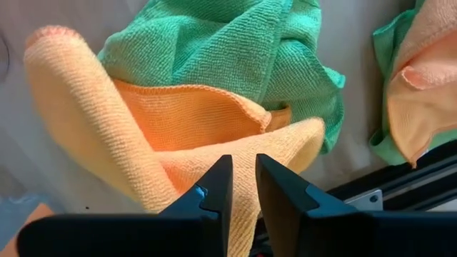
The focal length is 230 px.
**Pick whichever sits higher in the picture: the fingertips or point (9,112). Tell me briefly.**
In the picture, point (9,112) appears higher than the fingertips.

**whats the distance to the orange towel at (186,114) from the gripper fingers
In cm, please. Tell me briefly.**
6.4 cm.

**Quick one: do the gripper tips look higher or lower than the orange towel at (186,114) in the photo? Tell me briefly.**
The gripper tips are lower in the photo.

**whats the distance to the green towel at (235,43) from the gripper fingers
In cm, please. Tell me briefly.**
8.6 cm.

